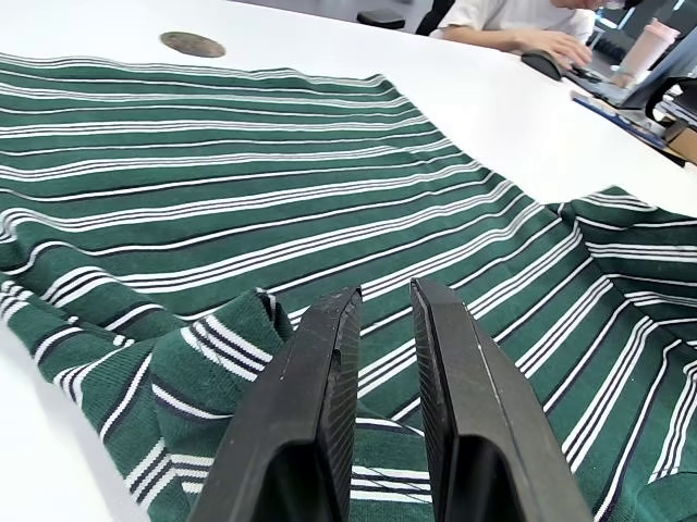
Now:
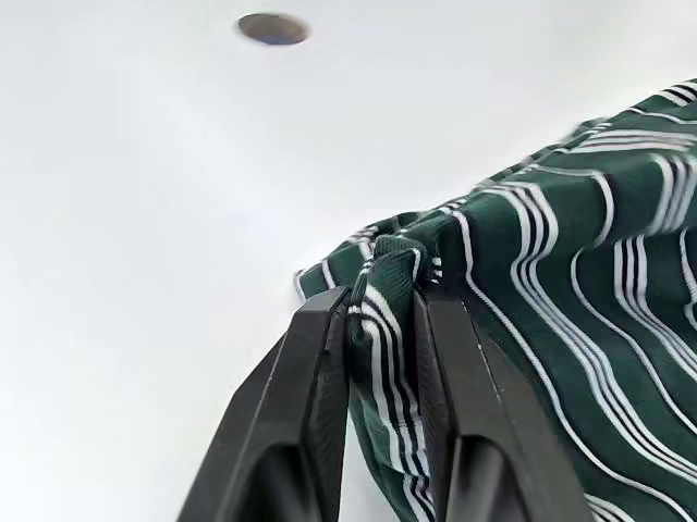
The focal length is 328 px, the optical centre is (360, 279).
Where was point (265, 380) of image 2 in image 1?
on the gripper
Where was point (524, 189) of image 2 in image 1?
moved
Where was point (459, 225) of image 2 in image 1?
moved
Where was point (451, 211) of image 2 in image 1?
moved
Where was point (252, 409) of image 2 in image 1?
on the gripper
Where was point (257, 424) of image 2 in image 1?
on the gripper
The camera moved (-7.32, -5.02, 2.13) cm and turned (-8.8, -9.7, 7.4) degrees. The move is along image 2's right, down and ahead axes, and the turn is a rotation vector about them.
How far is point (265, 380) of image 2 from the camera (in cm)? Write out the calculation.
Same point in image 1: it moves with the camera, so can't triangulate
Depth by eye ≈ 6.2 cm
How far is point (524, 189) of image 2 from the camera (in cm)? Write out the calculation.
Same point in image 1: it moved, so can't triangulate
Depth by eye ≈ 10.4 cm
